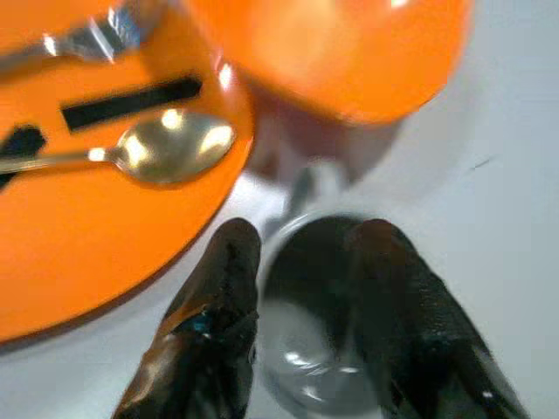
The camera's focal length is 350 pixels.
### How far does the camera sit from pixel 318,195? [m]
approx. 0.219 m

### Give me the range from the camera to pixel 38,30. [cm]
approx. 19.6 cm

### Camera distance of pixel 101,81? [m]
approx. 0.200 m

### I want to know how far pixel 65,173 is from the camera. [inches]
approx. 7.2 in

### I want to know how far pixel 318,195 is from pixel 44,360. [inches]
approx. 6.4 in

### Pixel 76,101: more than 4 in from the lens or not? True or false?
true

